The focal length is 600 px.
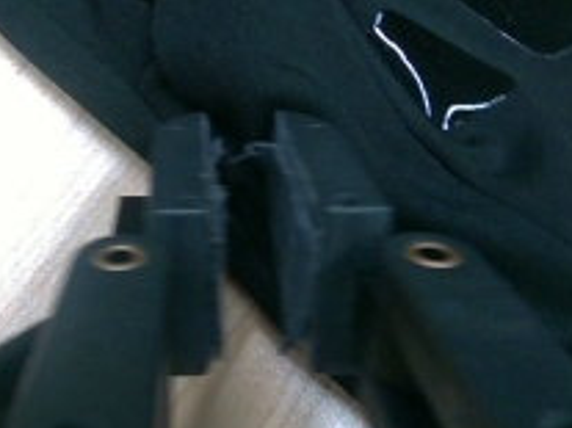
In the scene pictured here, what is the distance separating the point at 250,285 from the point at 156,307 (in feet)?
0.107

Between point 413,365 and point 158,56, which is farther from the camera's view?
point 158,56

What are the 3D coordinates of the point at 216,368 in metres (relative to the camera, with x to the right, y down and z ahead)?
(-0.012, 0.026, 0.104)

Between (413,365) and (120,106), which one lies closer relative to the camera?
(413,365)

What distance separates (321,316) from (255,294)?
1.7 cm

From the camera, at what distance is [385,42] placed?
0.110 metres

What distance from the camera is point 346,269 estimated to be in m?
0.080

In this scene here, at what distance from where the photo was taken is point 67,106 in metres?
0.103

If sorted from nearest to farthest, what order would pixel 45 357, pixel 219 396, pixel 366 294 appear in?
pixel 45 357, pixel 366 294, pixel 219 396

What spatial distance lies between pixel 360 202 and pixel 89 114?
0.052m

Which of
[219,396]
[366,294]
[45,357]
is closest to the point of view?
[45,357]

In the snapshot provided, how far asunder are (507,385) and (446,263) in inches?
0.75

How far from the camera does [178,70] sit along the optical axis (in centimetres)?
9.9

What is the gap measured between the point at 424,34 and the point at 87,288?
0.256 feet

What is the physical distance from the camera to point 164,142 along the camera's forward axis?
0.089 metres

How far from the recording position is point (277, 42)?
0.338ft

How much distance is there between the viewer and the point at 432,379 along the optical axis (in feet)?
0.210

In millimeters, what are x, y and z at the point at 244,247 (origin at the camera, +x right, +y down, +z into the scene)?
(-7, 5, 94)

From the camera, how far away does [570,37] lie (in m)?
0.118

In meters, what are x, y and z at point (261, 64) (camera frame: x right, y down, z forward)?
(-0.004, -0.025, 0.101)

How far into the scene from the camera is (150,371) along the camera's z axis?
0.057 m

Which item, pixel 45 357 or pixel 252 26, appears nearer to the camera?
pixel 45 357

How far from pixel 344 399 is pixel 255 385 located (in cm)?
1.5
